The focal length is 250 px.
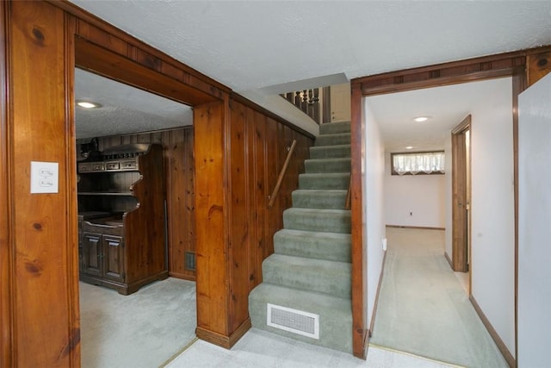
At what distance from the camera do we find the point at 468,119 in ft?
8.95

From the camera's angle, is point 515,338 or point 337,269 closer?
point 515,338

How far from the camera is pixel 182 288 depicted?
316cm

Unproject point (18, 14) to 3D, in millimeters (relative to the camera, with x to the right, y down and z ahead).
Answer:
(-907, -599, 889)

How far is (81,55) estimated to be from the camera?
1.23m

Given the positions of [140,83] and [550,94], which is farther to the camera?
[140,83]

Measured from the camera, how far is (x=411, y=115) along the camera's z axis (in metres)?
2.69

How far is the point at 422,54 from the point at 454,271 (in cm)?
324

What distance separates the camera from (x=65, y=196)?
103cm

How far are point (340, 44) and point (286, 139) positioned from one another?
72.8 inches

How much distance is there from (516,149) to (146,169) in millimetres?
3612

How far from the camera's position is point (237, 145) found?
7.06ft

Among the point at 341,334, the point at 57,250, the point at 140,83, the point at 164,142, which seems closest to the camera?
the point at 57,250

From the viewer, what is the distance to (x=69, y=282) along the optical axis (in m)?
1.03

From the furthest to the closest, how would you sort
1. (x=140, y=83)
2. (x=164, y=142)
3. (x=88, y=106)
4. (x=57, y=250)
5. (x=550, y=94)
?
(x=164, y=142) > (x=88, y=106) > (x=140, y=83) > (x=550, y=94) > (x=57, y=250)

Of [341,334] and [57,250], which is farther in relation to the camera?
[341,334]

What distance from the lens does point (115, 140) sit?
387 cm

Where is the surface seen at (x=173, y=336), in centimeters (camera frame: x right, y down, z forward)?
(-87, 130, 215)

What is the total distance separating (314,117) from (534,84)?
3.33 m

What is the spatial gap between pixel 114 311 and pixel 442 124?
435cm

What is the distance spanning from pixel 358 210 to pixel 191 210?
2344 mm

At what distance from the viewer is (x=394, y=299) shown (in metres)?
2.73

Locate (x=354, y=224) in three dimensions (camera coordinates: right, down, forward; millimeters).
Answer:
(588, 302, 1880)
